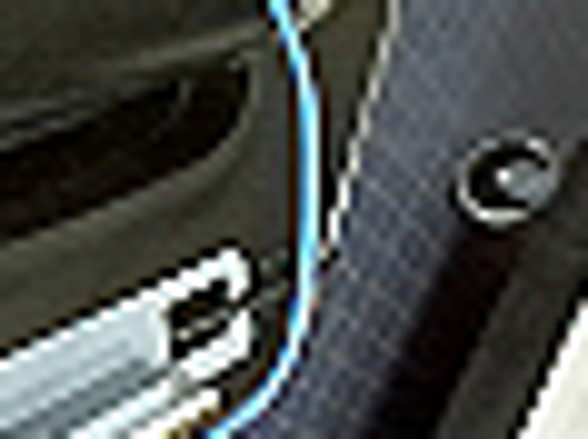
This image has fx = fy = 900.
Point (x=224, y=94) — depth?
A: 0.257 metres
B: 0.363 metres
B: 0.363 metres
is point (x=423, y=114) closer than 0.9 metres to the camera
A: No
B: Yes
A: No
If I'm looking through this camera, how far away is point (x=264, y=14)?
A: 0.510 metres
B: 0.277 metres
B: 0.277 metres
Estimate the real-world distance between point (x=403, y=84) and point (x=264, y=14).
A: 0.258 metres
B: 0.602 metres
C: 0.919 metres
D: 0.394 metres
C: 0.919 metres
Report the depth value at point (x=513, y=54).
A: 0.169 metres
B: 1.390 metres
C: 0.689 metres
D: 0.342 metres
B: 1.390 metres
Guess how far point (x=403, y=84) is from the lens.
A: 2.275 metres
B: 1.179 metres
B: 1.179 metres
